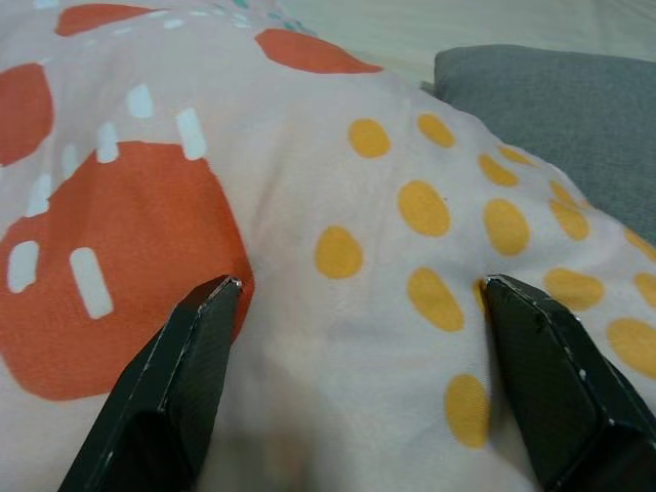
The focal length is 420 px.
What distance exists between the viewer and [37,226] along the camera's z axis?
116 mm

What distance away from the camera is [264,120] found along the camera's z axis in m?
0.117

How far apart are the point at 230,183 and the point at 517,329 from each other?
7.9 centimetres

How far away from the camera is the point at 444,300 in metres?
0.102

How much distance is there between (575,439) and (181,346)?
0.070 metres

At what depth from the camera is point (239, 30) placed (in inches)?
5.39

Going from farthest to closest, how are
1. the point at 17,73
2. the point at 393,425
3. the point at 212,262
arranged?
the point at 17,73
the point at 212,262
the point at 393,425

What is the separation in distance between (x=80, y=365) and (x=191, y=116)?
0.234 ft

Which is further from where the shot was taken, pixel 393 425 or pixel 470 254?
pixel 470 254

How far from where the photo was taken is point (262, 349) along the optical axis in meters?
0.098

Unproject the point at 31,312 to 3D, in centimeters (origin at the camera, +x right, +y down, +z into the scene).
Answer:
(-7.5, 1.7, 10.3)

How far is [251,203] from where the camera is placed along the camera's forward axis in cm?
11.1

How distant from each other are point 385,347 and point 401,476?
25 millimetres

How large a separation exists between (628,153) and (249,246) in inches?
8.12

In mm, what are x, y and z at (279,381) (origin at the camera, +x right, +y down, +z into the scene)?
(-12, 30, 92)

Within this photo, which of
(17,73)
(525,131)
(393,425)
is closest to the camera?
(393,425)

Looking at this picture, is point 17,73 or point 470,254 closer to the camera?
point 470,254

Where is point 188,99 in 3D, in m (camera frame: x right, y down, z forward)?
(-0.043, -0.042, 0.122)

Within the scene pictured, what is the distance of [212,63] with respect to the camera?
0.424 ft

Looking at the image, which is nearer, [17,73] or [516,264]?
[516,264]

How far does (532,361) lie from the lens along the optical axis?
0.084m

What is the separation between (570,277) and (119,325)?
117 mm

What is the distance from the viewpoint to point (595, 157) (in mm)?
211
